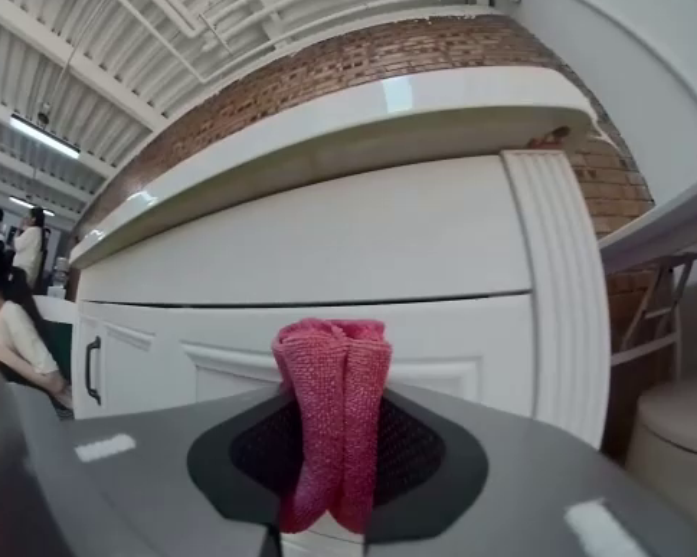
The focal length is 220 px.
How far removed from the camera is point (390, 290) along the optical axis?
0.401 ft

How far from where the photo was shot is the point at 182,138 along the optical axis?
1.29 m

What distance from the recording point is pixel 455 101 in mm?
95

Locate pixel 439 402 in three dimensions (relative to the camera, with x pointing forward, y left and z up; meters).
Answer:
(0.075, -0.036, -0.048)

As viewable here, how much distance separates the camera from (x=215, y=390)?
0.15m

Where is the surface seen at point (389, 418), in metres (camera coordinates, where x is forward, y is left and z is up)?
(0.079, -0.017, -0.057)

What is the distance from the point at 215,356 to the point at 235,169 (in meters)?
0.15

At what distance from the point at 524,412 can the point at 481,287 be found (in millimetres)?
73

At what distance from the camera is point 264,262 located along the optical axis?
0.15 metres

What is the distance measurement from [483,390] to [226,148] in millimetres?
242

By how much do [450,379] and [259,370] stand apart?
0.12 meters

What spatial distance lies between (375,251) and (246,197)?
126 millimetres

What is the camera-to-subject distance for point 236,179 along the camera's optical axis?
0.15 m

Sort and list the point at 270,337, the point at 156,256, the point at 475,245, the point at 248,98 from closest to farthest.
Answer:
the point at 475,245
the point at 270,337
the point at 156,256
the point at 248,98

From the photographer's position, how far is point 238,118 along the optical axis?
103.6cm

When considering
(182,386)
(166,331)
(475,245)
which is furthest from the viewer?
(166,331)

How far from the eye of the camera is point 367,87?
11.6 centimetres

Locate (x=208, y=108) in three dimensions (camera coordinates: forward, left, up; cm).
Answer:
(125.4, 109.9, 133.0)

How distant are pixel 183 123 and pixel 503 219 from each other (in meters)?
2.40

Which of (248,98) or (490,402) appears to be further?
(248,98)

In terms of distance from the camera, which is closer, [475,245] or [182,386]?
[475,245]

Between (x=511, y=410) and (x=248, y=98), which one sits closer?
(x=511, y=410)

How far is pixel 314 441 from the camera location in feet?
0.26
